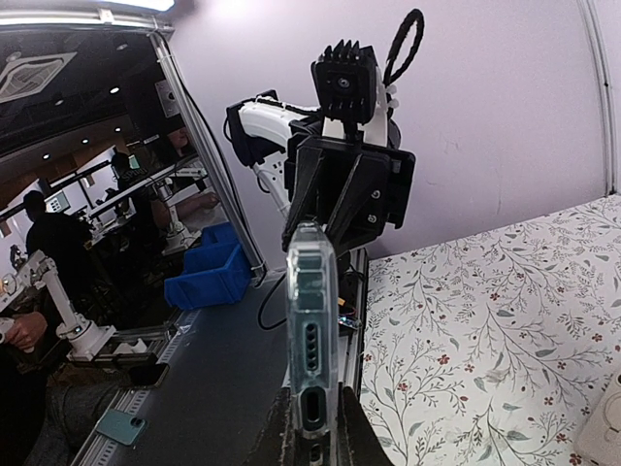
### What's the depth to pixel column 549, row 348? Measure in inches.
Approx. 15 in

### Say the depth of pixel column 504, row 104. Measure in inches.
Approx. 25 in

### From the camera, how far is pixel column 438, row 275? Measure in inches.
Approx. 26 in

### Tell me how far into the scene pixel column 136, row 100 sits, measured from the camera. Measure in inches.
Approx. 31 in

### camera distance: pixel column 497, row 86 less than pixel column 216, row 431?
No

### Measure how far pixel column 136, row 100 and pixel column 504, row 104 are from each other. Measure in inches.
Approx. 38 in

